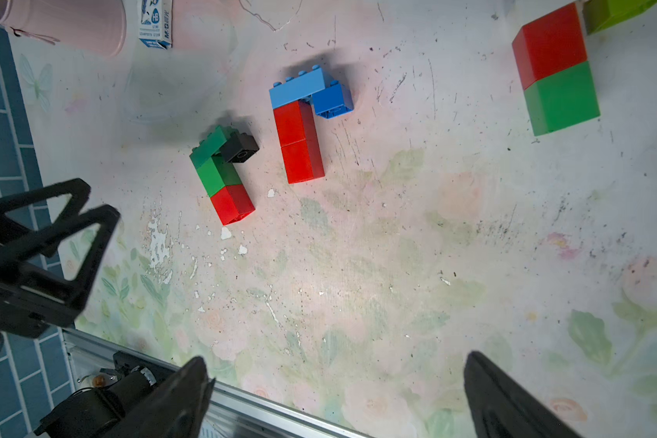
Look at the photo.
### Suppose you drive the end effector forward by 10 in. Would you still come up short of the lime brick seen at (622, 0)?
nope

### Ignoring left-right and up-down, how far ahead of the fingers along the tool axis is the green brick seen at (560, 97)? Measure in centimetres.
approximately 15.0 cm

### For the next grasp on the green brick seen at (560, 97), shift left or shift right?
right

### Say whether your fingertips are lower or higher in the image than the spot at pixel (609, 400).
higher

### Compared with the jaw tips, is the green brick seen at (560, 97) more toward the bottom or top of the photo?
top

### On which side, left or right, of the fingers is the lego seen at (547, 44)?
right

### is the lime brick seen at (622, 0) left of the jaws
nope

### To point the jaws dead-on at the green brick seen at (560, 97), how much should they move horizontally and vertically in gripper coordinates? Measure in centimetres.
right: 17.0 cm, up: 7.4 cm

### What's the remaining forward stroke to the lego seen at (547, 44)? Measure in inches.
approximately 6.5 in

